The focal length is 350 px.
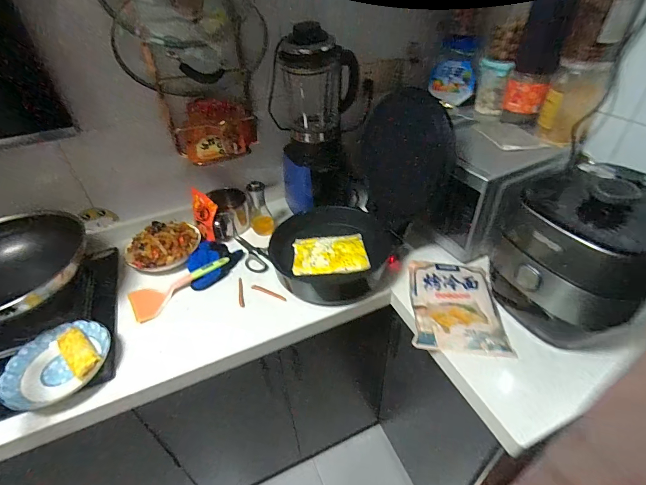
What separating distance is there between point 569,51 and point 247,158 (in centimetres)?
89.1

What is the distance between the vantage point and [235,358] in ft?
2.553

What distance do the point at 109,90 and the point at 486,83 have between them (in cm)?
100.9

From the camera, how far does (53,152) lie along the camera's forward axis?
89.4cm

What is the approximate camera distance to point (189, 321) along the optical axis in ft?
2.717

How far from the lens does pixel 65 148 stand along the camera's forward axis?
35.45 inches

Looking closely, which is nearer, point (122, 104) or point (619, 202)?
point (619, 202)

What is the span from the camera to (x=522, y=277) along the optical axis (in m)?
0.665

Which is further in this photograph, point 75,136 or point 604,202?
point 75,136

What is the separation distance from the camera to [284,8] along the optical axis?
86.8 centimetres

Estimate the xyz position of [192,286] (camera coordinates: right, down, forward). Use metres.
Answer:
(-0.335, 0.113, 0.886)

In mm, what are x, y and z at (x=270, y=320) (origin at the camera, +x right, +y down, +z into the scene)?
(-125, 184, 821)

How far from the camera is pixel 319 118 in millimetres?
926

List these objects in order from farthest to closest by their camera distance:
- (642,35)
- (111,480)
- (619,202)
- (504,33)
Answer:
(111,480), (504,33), (642,35), (619,202)

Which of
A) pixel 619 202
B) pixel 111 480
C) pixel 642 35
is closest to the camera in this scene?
pixel 619 202

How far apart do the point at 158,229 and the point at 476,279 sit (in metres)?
0.849

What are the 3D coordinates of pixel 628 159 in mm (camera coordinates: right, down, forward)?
(713, -194, 804)

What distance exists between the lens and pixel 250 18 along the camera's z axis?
2.691 ft

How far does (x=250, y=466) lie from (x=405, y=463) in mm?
584

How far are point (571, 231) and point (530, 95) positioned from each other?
0.433 metres

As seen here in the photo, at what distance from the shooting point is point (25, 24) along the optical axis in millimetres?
704

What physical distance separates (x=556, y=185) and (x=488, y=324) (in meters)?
0.313
